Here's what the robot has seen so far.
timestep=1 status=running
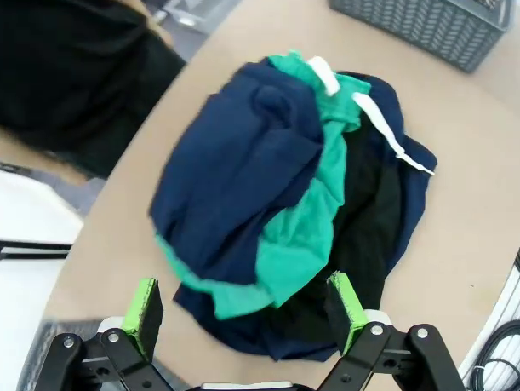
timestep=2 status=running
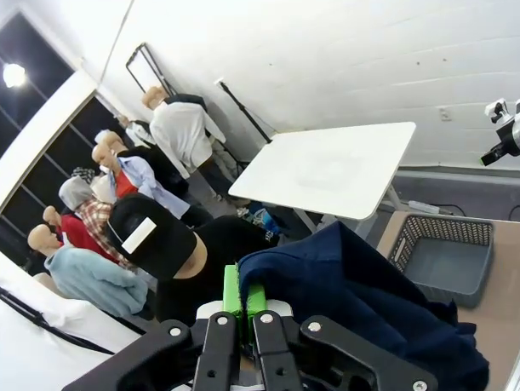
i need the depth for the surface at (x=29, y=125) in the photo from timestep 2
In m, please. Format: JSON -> {"answer_m": 4.67}
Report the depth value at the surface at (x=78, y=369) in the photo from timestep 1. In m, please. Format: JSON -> {"answer_m": 0.08}
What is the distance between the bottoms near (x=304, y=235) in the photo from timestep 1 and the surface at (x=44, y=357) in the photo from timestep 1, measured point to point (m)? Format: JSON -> {"answer_m": 0.38}
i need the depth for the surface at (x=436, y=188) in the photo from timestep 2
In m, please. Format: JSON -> {"answer_m": 2.06}
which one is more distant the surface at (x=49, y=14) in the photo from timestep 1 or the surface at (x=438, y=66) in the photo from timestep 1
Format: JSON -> {"answer": "surface at (x=438, y=66) in the photo from timestep 1"}
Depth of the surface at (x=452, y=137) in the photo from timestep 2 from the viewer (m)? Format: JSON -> {"answer_m": 1.77}
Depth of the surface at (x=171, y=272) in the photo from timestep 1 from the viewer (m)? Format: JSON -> {"answer_m": 0.41}
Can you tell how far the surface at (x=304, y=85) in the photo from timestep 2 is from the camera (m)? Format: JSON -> {"answer_m": 2.33}
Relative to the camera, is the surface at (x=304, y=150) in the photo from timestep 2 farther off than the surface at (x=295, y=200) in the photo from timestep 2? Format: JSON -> {"answer": true}
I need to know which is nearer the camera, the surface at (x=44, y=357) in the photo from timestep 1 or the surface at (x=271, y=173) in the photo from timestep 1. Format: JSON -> {"answer": "surface at (x=271, y=173) in the photo from timestep 1"}
